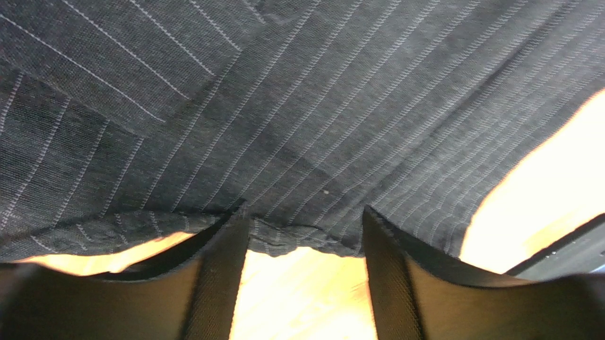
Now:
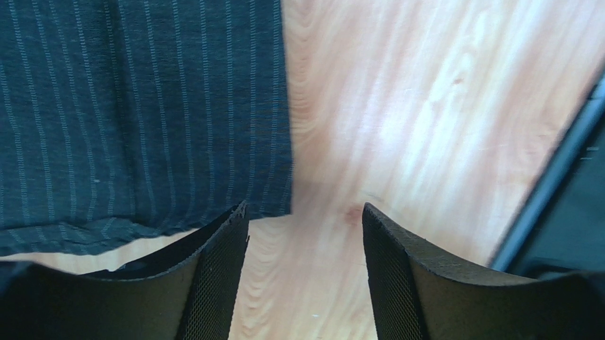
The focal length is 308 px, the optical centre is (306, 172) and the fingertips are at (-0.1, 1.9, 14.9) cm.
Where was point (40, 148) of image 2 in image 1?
[303, 147]
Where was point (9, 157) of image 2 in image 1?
[268, 145]
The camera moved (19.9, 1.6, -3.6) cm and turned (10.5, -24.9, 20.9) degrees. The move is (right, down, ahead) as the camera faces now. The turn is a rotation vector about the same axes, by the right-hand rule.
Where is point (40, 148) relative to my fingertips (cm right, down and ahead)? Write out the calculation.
Same point in image 1: (303, 147)
Lens distortion: small
Without the rotation = (303, 147) rotated by (-10.5, 24.9, -20.9) degrees = (443, 180)
Shift in x = 443 - 40 = 403 px
Pixels from centre = 443 - 306 = 137 px
Depth = (focal length * move right - pixels from centre * move ahead) / shift = (308 * 19.9 - 137 * (-3.6)) / 403 = (6129.2 - (-493.2)) / 403 = 6622.4 / 403 = 16.4 cm
Right of the camera ~ -14.4 cm
Down from the camera ~ -1.3 cm
Offset = (right, down, depth) - fingertips = (-14.4, -1.3, 16.4) - (-0.1, 1.9, 14.9) = (-14.3, -3.2, 1.5) cm
If I closed now, would that point be between the fingertips? no
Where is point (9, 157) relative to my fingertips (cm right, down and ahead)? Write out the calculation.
Same point in image 1: (268, 145)
Lens distortion: small
Without the rotation = (268, 145) rotated by (-10.5, 24.9, -20.9) degrees = (406, 192)
Shift in x = 406 - 9 = 397 px
Pixels from centre = 406 - 306 = 100 px
Depth = (focal length * move right - pixels from centre * move ahead) / shift = (308 * 19.9 - 100 * (-3.6)) / 397 = (6129.2 - (-360)) / 397 = 6489.2 / 397 = 16.3 cm
Right of the camera ~ -16.0 cm
Down from the camera ~ -0.8 cm
Offset = (right, down, depth) - fingertips = (-16.0, -0.8, 16.3) - (-0.1, 1.9, 14.9) = (-15.9, -2.7, 1.4) cm
If I closed now, would that point be between the fingertips? no
